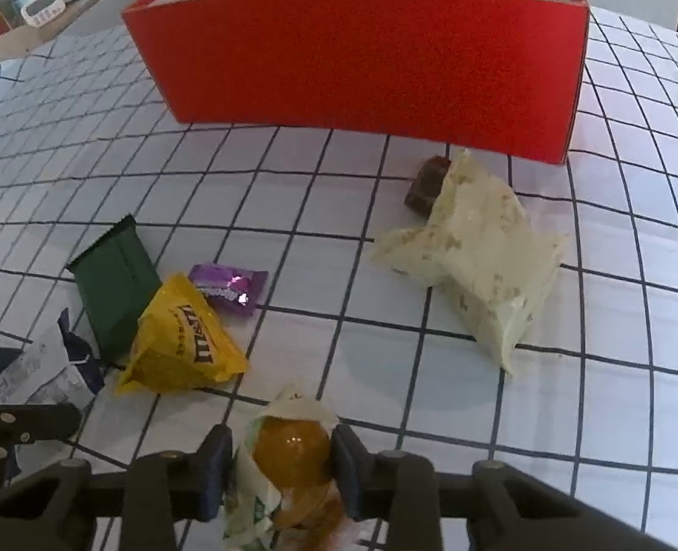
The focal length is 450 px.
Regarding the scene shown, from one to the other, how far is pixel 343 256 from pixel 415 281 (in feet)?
0.127

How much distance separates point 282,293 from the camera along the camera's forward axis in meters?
0.222

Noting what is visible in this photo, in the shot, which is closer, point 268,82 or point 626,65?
point 268,82

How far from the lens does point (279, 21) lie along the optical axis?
220 mm

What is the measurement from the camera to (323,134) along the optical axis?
0.949 feet

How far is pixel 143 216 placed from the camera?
10.74 inches

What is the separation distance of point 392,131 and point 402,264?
0.390 ft

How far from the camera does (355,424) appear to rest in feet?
0.590

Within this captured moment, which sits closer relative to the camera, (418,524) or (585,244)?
(418,524)

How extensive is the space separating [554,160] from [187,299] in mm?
221

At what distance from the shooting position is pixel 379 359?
19.5 centimetres

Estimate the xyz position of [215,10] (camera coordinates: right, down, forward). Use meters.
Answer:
(-0.065, -0.156, 0.222)

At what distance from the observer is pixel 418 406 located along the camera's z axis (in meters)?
0.180

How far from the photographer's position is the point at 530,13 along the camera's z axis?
0.170 m

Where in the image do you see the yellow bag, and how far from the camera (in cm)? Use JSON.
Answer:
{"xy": [184, 344], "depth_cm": 17.6}

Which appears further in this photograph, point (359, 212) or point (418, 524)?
point (359, 212)

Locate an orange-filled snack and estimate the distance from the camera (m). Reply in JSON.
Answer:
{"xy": [293, 453], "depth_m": 0.113}

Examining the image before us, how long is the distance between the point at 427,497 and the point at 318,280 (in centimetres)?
15.7

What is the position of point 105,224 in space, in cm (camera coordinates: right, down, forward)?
(-15.7, -3.8, 27.6)
